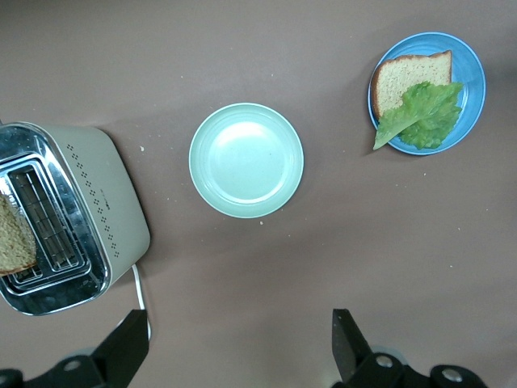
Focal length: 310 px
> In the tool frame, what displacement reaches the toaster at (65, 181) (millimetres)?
left: 234, then up: 62, then forward: 230
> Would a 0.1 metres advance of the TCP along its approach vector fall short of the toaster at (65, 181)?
Yes.
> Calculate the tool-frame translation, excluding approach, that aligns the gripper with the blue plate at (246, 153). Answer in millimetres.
left: 16, then up: 106
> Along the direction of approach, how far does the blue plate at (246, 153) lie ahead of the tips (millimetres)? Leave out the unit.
404
